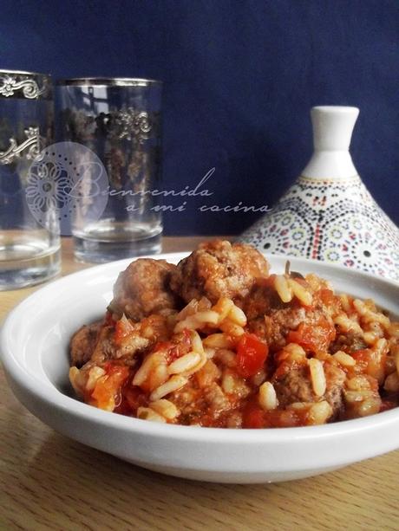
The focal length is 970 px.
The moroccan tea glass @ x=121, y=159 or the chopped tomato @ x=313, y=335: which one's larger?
The moroccan tea glass
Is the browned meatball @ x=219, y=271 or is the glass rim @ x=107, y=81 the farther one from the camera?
The glass rim
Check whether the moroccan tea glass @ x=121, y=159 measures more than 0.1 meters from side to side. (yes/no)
No
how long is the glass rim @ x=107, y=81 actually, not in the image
0.054 meters
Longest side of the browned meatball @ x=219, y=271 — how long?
0.035 meters
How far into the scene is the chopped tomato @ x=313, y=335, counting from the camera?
0.338 meters
